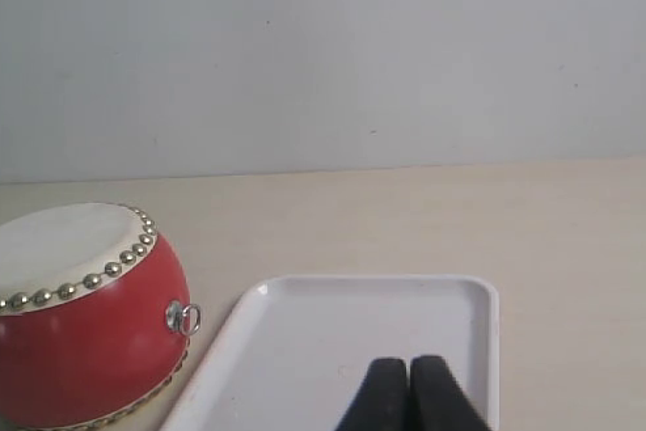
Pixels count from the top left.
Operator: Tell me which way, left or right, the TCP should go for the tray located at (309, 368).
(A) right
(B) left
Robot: B
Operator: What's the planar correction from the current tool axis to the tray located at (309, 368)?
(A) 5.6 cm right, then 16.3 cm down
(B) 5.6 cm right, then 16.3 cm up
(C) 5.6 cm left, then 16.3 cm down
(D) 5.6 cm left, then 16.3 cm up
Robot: C
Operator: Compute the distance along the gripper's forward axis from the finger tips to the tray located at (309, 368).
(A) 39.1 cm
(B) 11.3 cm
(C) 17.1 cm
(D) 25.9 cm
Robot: D
